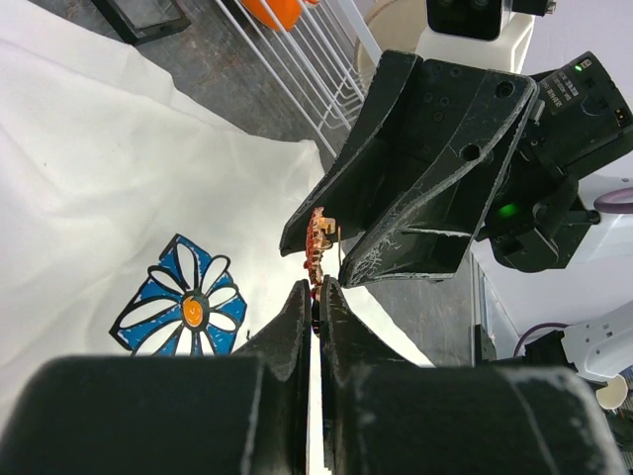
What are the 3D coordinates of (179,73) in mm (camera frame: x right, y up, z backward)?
(-106, 123, -285)

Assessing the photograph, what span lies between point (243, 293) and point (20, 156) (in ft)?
0.457

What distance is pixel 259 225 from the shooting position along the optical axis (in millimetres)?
286

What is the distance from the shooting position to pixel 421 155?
20.7cm

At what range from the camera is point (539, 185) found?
28.1cm

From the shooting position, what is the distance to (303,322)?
10.0 centimetres

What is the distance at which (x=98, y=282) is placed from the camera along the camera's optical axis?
0.180 meters

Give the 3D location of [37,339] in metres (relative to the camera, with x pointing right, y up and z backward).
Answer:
(-0.114, -0.040, -0.154)

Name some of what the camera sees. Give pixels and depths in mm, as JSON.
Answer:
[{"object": "brooch", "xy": [318, 240], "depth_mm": 133}]

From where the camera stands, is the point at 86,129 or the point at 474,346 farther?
the point at 474,346

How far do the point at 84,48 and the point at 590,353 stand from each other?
596 mm

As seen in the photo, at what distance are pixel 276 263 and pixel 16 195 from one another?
0.165 metres

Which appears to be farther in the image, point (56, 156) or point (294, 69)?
point (294, 69)

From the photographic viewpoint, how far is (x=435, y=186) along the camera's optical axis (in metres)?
0.166

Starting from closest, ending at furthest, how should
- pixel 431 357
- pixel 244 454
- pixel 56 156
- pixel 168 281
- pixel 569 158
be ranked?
pixel 244 454
pixel 56 156
pixel 168 281
pixel 569 158
pixel 431 357

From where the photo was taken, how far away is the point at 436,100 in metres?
0.201

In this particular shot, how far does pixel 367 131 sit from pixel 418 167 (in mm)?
36

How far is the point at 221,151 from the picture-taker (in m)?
0.265
